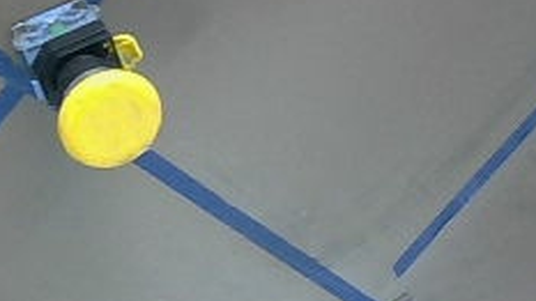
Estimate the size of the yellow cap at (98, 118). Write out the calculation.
Real size ≈ 3.7 cm
Edges: (58, 118), (162, 118)
Size in the image = 162 − 58 = 104 px
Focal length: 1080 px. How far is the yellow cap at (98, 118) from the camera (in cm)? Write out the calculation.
Depth = focal length × real size / size in the image = 1080 × 3.7 / 104 = 38.4 cm
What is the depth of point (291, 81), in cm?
49.6
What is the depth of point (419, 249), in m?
0.57
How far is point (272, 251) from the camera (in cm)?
53.7
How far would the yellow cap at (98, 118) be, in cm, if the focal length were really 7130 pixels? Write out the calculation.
Depth = focal length × real size / size in the image = 7130 × 3.7 / 104 = 253.7 cm
